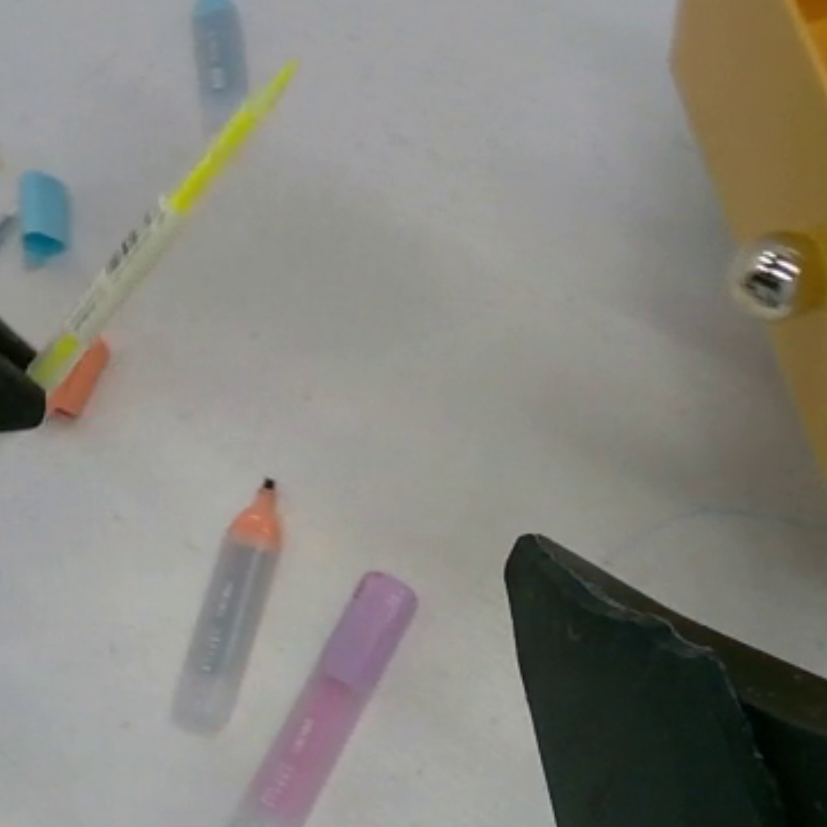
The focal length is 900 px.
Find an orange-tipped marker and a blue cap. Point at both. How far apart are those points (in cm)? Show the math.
Orange-tipped marker: at (205, 699), depth ~ 36.0 cm
Blue cap: at (42, 191), depth ~ 45.3 cm
Gap in the image plane ~ 24.9 cm
Depth gap = 45.3 - 36.0 = 9.3 cm
Straight-line distance = sqrt(gap in the image plane**2 + depth gap**2) = sqrt(24.9**2 + 9.3**2) = 26.6 cm
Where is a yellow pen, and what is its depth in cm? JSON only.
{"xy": [150, 241], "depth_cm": 23.7}
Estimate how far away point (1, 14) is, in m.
0.523
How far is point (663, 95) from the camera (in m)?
0.403
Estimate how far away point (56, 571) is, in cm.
40.1
